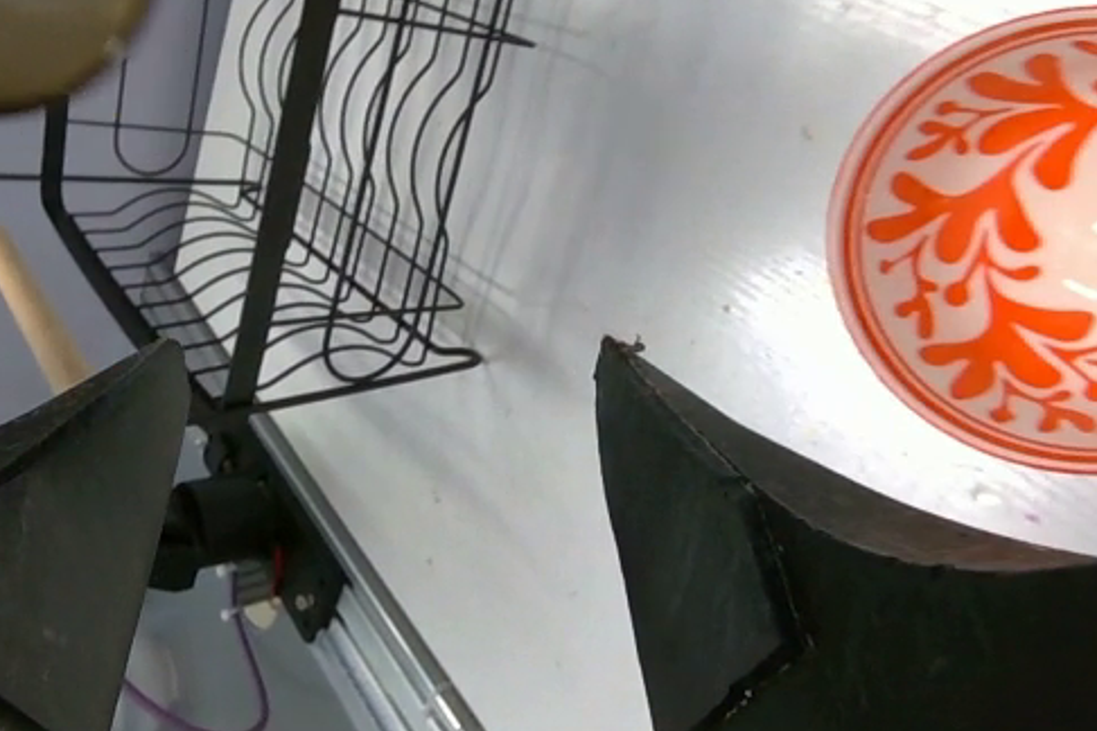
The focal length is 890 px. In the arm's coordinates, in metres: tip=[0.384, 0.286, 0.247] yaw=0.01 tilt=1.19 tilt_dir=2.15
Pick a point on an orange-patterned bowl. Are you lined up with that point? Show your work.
Orange-patterned bowl: pixel (976, 217)
Spot straight below the gripper: (911, 323)
Gap right in the picture ≈ 0.009 m
Gap up in the picture ≈ 0.032 m
Picture right, in the arm's axes = (cos(yaw), sin(yaw)) = (cos(0.01), sin(0.01)) = (1.000, 0.010)
Picture up, in the arm's axes = (-sin(yaw), cos(yaw)) = (-0.010, 1.000)
Move = gap right × picture right + gap up × picture up = 0.009 × (1.000, 0.010) + 0.032 × (-0.010, 1.000) = (0.009, 0.032) m
New position = tip + move = (0.384, 0.286) + (0.009, 0.032) = (0.393, 0.318) m
Distance to move = √(0.009² + 0.032²) = 0.033 m
Lined up (within 0.02 m)? 0.033 ≥ 0.02, so no
